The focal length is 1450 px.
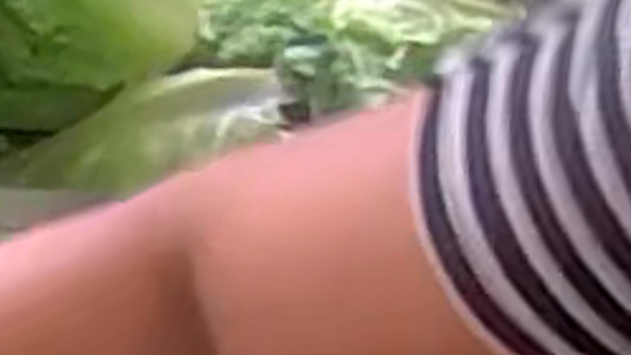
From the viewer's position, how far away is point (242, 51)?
70.4 centimetres

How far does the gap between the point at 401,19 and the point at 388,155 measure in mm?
382

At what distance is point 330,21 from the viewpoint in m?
0.731

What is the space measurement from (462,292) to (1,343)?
113 millimetres

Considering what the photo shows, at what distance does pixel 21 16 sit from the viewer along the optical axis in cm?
64.2

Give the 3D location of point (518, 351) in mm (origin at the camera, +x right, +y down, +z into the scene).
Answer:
(41, 35, 303)

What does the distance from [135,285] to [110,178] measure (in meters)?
0.305

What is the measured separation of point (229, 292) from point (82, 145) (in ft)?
1.059

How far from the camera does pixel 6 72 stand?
648 millimetres

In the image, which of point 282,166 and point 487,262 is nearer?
point 487,262

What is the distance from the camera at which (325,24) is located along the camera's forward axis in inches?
28.81

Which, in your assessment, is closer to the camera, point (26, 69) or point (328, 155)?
point (328, 155)

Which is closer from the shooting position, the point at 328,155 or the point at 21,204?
the point at 328,155

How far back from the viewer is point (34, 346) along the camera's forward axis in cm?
34.1

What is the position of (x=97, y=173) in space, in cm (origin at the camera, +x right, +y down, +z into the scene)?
(-9.8, -0.2, 64.7)

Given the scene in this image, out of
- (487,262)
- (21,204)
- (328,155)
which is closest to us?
(487,262)

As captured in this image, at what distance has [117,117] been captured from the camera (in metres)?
0.669

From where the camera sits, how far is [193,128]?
0.674m

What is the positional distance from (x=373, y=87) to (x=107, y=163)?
132mm

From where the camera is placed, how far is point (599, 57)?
28.7cm

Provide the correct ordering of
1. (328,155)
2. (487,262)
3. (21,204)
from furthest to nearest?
(21,204)
(328,155)
(487,262)

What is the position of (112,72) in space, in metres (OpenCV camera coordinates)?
(-0.096, -0.050, 0.680)

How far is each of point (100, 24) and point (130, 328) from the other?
0.342m
